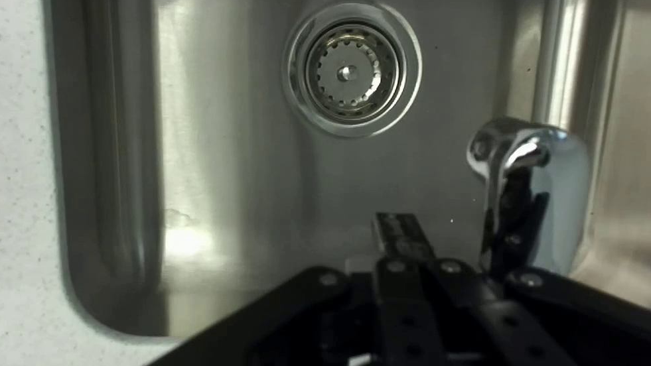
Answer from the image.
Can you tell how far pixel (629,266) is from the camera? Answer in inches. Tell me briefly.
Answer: Approximately 15.7 inches.
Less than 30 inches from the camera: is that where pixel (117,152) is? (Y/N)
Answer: Y
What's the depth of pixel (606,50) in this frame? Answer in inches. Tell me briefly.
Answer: Its depth is about 15.9 inches.
